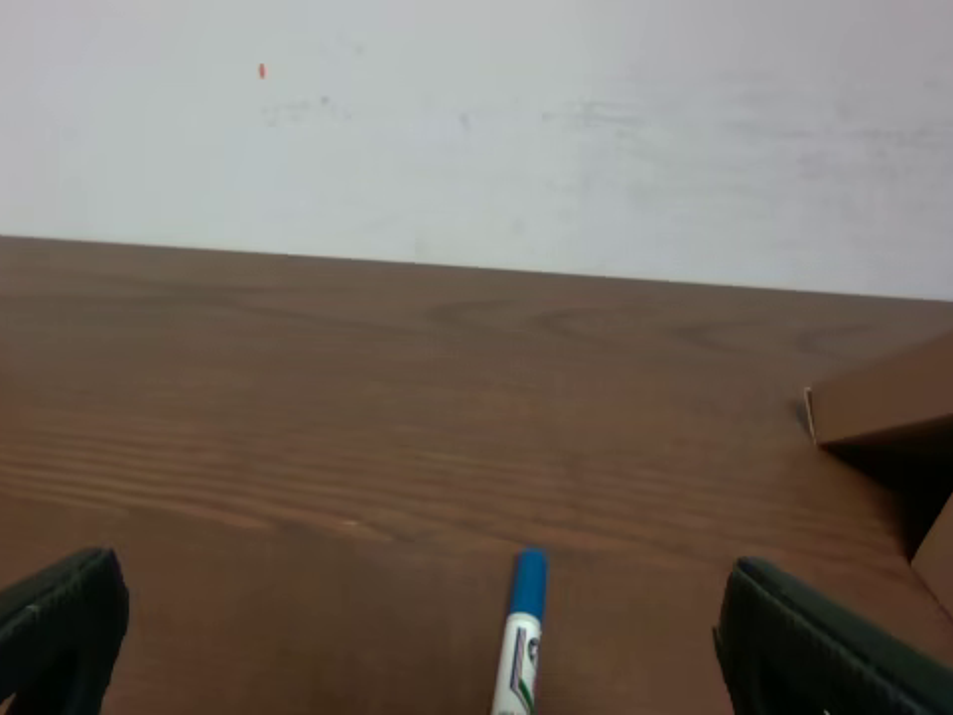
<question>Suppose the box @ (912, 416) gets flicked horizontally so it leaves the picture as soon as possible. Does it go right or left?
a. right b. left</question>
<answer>a.</answer>
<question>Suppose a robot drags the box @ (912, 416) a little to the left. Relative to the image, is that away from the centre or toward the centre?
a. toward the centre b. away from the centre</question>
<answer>a.</answer>
